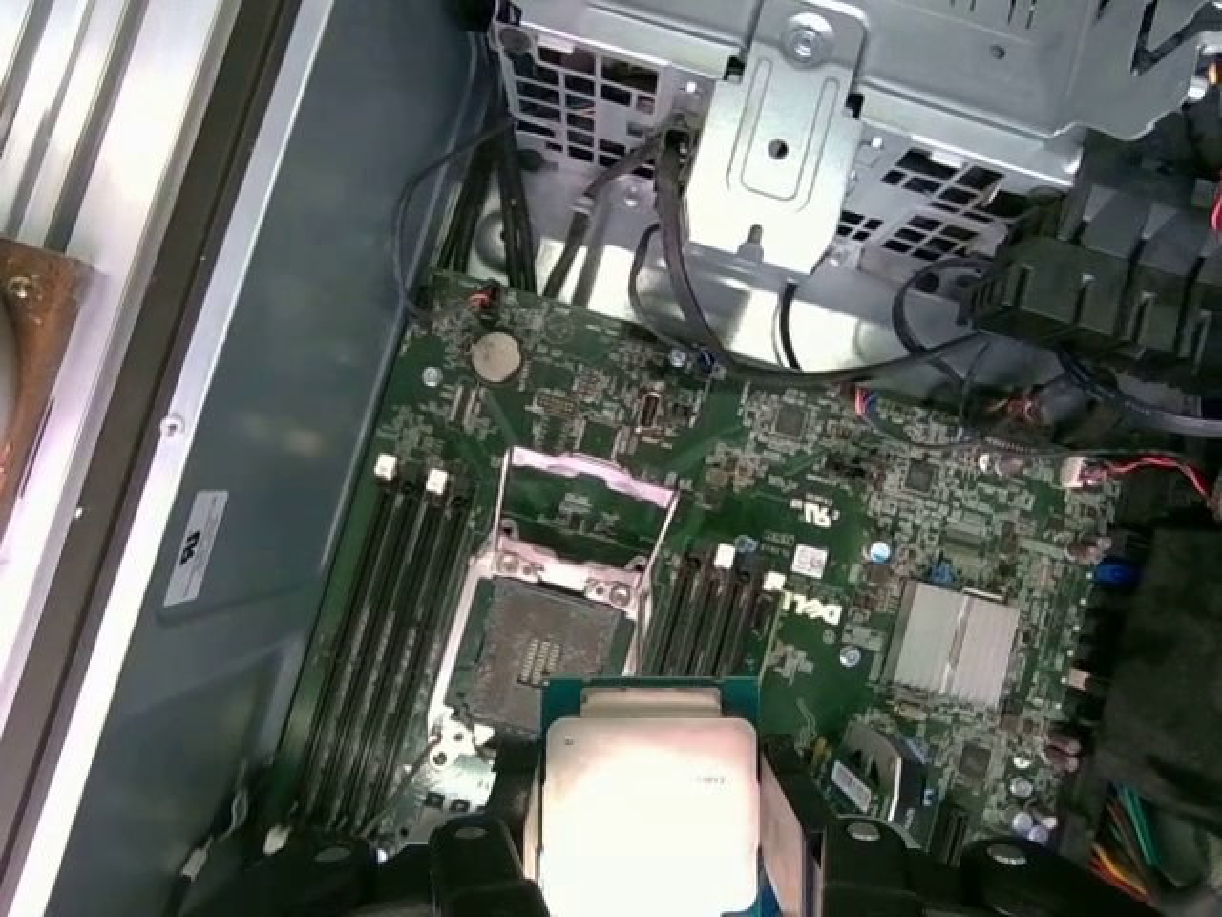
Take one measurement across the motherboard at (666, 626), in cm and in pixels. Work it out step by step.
Actual size: about 30.3 cm
Opposite edges: (340, 539), (1056, 732)
Size in pixels = sqrt((1056 - 340)^2 + (732 - 539)^2) = 742 px
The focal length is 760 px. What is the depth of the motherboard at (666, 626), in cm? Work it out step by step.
Depth = focal length * actual size / size in pixels = 760 * 30.3 / 742 = 31.0 cm
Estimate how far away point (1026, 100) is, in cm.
23.7
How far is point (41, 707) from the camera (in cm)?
15.3
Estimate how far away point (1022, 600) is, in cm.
31.2
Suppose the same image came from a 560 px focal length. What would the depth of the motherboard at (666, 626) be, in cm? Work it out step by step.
Depth = focal length * actual size / size in pixels = 560 * 30.3 / 742 = 22.9 cm
